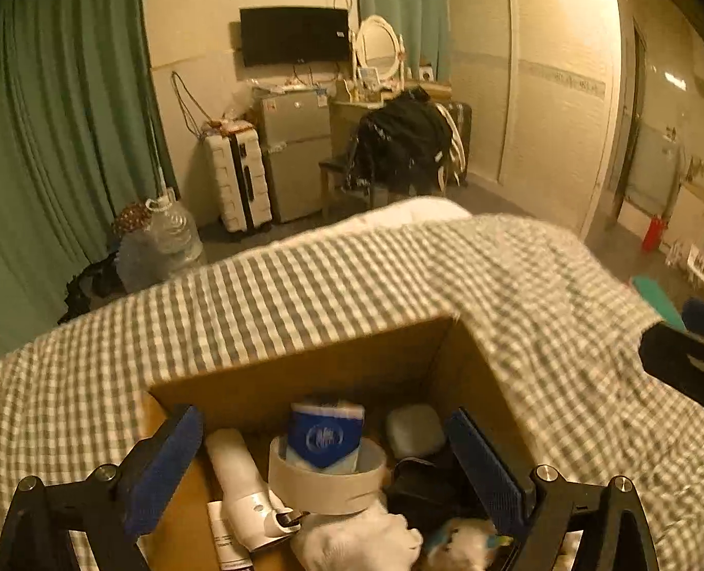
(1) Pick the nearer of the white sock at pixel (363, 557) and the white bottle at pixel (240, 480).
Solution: the white sock
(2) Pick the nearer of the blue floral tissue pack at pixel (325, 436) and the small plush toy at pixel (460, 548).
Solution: the small plush toy
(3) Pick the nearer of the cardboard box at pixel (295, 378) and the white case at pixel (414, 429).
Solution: the cardboard box
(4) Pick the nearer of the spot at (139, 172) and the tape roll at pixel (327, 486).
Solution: the tape roll at pixel (327, 486)
